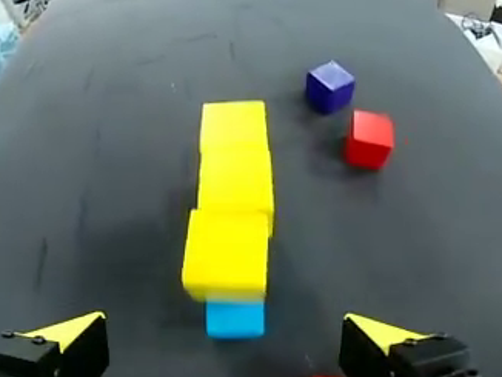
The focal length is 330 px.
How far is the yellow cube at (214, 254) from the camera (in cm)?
12.3
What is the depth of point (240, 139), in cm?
14.5
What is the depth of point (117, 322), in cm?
19.7
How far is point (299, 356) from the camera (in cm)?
17.6
